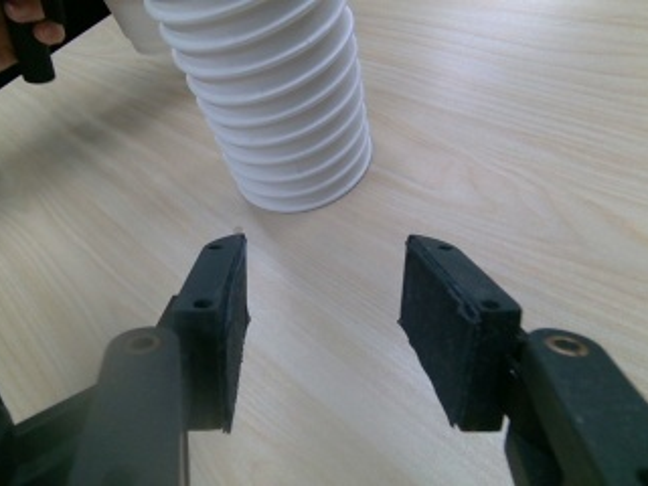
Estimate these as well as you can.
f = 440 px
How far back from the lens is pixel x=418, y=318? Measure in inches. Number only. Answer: 3.9
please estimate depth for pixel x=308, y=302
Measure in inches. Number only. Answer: 8.5
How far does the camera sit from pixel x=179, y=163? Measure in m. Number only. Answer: 0.304
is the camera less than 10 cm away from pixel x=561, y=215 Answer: no
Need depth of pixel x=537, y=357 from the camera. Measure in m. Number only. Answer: 0.069
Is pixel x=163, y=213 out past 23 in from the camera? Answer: no
